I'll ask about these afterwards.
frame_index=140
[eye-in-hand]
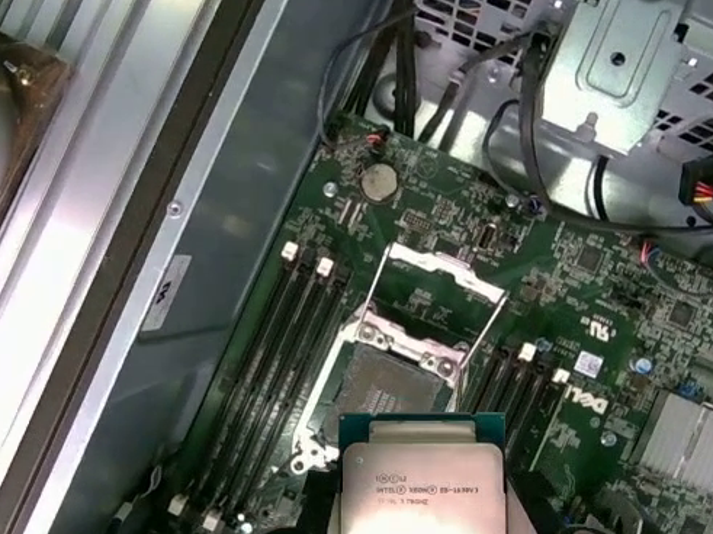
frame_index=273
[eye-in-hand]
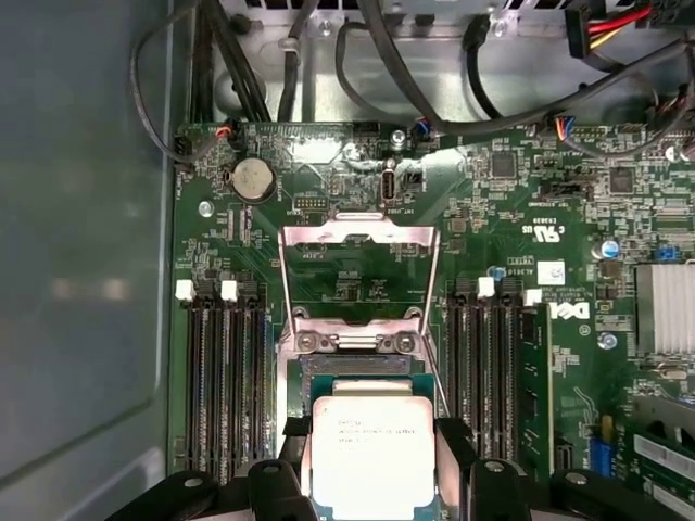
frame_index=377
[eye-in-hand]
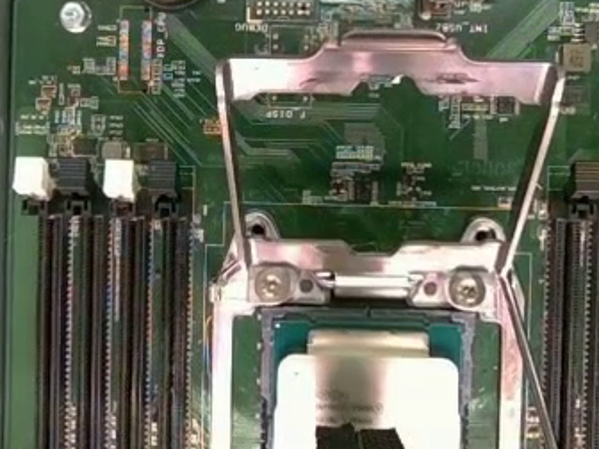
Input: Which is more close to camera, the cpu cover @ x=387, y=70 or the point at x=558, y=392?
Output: the cpu cover @ x=387, y=70
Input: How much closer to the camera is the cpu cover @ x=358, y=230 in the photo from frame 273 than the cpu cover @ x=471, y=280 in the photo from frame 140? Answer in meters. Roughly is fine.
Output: 0.15 meters
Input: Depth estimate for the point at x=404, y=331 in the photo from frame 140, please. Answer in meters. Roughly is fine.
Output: 0.30 meters
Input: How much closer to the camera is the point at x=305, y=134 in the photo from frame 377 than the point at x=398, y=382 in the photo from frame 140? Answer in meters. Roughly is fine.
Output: 0.14 meters
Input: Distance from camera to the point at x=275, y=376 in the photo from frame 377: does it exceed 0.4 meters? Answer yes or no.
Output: no
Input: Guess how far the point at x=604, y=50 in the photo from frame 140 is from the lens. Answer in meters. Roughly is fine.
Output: 0.23 meters
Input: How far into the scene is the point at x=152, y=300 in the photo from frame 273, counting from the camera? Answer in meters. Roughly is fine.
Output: 0.20 meters
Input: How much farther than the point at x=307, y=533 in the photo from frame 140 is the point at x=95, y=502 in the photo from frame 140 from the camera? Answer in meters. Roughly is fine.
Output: 0.13 meters
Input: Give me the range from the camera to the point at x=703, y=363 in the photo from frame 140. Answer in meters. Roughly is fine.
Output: 0.30 meters
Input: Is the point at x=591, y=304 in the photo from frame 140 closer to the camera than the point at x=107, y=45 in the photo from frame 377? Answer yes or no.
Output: no
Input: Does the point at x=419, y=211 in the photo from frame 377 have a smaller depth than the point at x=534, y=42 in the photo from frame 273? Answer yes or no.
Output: yes
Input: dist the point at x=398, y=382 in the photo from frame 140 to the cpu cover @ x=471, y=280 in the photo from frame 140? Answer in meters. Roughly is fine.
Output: 0.07 meters
